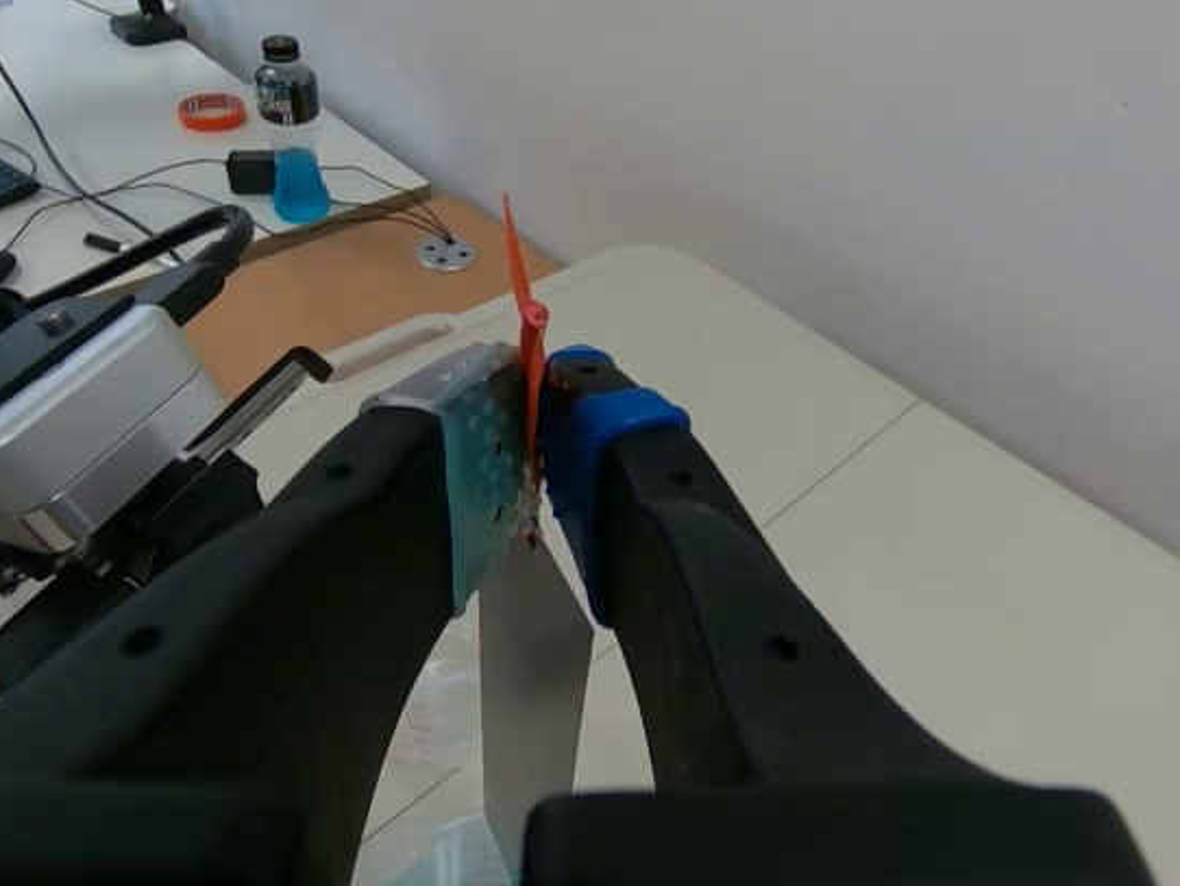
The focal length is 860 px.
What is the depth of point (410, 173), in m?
1.218
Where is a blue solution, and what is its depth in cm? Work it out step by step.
Pixel: (303, 199)
Endpoints: (302, 149), (302, 223)
Size in the image = 223 - 149 = 74 px
Physical size ≈ 9.4 cm
Distance = focal length * physical size / size in the image = 860 * 9.4 / 74 = 109.2 cm
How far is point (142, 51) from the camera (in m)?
1.443
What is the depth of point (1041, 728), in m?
0.434
